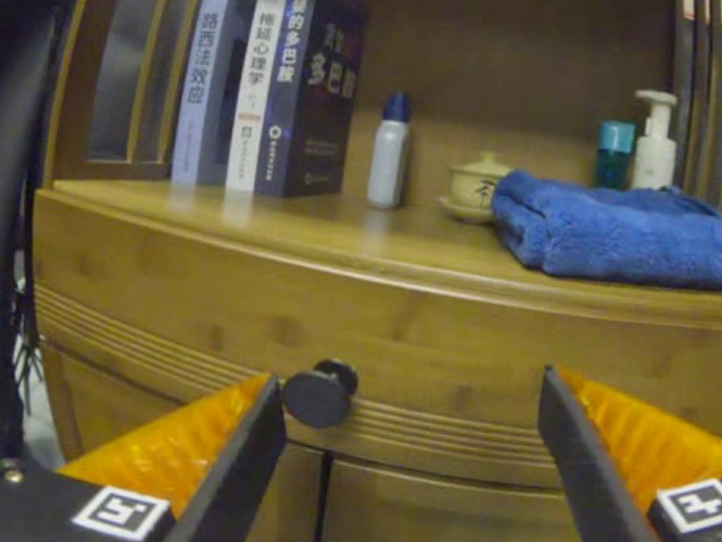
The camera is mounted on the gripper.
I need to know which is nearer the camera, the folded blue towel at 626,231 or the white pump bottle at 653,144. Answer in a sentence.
Comparing how far the folded blue towel at 626,231 and the white pump bottle at 653,144 are from the camera, the nearer is the folded blue towel.
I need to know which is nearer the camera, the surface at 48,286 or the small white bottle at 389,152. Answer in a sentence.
Comparing how far the surface at 48,286 and the small white bottle at 389,152 are from the camera, the nearer is the surface at 48,286.
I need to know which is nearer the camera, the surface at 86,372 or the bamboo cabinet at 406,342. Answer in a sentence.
Comparing how far the surface at 86,372 and the bamboo cabinet at 406,342 are from the camera, the nearer is the bamboo cabinet at 406,342.
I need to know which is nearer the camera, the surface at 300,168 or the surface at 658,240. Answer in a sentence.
Comparing how far the surface at 300,168 and the surface at 658,240 are from the camera, the nearer is the surface at 658,240.
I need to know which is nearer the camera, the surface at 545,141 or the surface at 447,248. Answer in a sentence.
Comparing how far the surface at 545,141 and the surface at 447,248 are from the camera, the nearer is the surface at 447,248.
